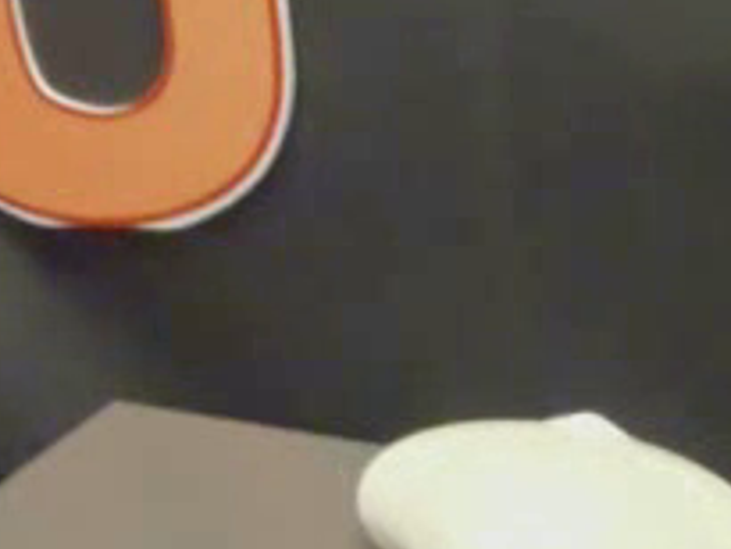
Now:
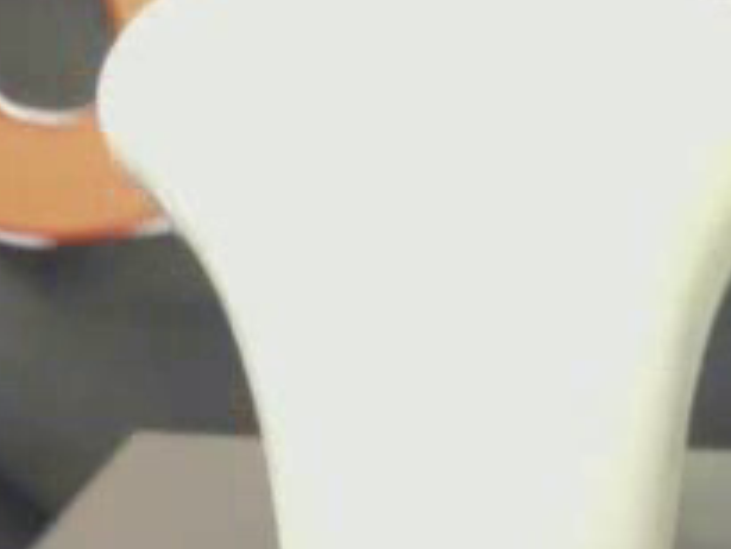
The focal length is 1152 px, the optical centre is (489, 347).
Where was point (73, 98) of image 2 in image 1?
[111, 95]
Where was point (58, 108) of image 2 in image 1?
[96, 102]
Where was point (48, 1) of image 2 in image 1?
out of view
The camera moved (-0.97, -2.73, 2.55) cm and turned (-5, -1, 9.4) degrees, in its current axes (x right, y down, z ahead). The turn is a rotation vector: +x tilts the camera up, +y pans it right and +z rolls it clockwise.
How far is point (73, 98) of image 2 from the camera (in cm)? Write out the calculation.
In image 1: (111, 95)
Lens distortion: too large to triangulate
Estimated depth ~ 50.7 cm
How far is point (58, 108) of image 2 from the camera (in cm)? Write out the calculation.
In image 1: (96, 102)
Lens distortion: too large to triangulate
Estimated depth ~ 51.1 cm
